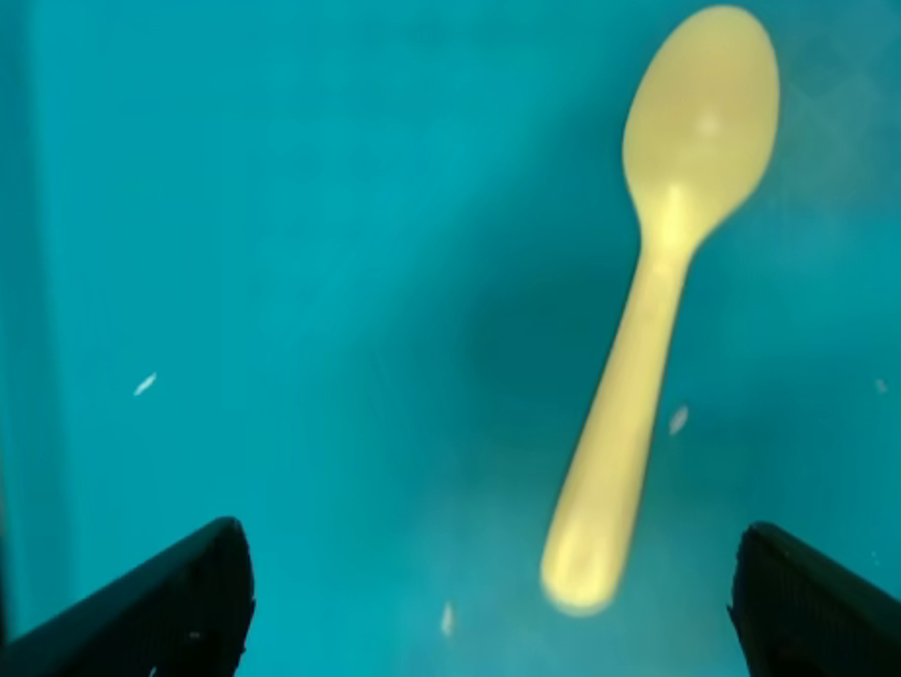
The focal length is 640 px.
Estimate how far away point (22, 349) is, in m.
0.219
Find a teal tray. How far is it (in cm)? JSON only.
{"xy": [307, 218], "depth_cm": 18.7}
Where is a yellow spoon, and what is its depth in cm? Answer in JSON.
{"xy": [698, 141], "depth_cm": 14.8}
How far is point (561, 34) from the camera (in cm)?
16.0
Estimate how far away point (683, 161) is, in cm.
15.0
